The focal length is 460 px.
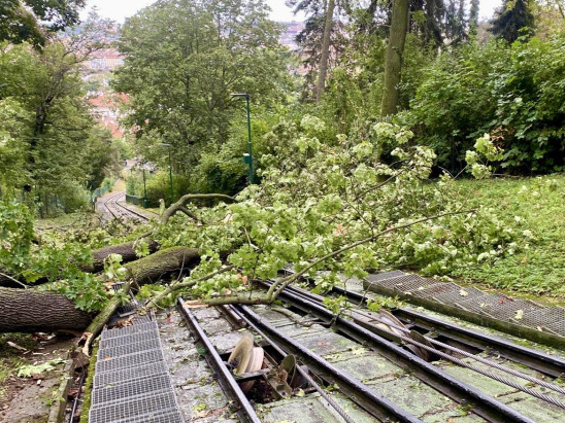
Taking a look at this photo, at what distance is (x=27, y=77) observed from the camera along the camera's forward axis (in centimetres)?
2887

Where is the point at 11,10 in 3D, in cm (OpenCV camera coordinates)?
(-1003, -748, 1805)

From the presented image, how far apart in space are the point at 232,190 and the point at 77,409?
2381 cm

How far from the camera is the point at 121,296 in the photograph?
7.55 m

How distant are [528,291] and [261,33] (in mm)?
38164

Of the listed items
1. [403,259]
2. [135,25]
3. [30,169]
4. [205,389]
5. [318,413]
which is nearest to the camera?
[318,413]

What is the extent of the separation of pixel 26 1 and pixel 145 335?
54.7ft

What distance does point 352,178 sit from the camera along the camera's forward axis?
907 centimetres

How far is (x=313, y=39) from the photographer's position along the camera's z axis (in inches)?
1327

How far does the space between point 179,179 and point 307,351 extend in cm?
3536

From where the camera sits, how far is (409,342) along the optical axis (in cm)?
534

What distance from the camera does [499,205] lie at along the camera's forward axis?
10.2 meters

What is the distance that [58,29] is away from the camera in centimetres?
1943

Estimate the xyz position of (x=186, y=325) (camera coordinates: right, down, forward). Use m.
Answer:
(-1.54, 1.85, 7.56)

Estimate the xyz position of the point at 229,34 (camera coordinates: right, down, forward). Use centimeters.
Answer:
(-457, -1546, 4083)

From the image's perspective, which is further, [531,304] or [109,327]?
[109,327]

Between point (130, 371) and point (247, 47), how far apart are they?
3908 cm

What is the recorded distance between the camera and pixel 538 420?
3.65 m

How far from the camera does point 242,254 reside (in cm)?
607

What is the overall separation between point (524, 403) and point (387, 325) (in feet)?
7.11

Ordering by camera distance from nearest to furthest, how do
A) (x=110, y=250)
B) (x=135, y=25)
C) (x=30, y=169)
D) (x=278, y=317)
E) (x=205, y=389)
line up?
1. (x=205, y=389)
2. (x=278, y=317)
3. (x=110, y=250)
4. (x=30, y=169)
5. (x=135, y=25)

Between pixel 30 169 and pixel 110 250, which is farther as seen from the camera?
pixel 30 169

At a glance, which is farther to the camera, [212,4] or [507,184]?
[212,4]
